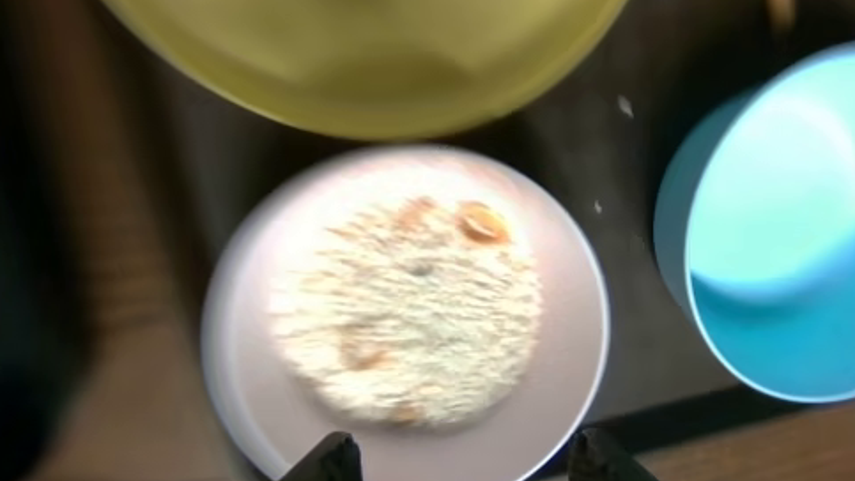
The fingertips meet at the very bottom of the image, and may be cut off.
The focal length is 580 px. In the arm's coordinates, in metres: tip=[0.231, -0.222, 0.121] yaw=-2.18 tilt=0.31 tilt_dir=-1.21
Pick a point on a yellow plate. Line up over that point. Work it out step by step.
Yellow plate: at (377, 38)
Where the gripper would land: (400, 289)
Error right in the image ~ -0.005 m
Error up in the image ~ 0.086 m
Image right, in the arm's axes = (cos(yaw), sin(yaw)) = (cos(-2.18), sin(-2.18)) = (-0.572, -0.820)
Image up, in the arm's axes = (-sin(yaw), cos(yaw)) = (0.820, -0.572)
Move = error right * image right + error up * image up = -0.005 * (-0.572, -0.820) + 0.086 * (0.820, -0.572) = (0.073, -0.045) m
New position = tip + move = (0.231, -0.222) + (0.073, -0.045) = (0.304, -0.267) m
Length of the move = sqrt(0.073**2 + (-0.045)**2) = 0.086 m
Lined up before the move (within 0.02 m)? 0.086 >= 0.02, so no
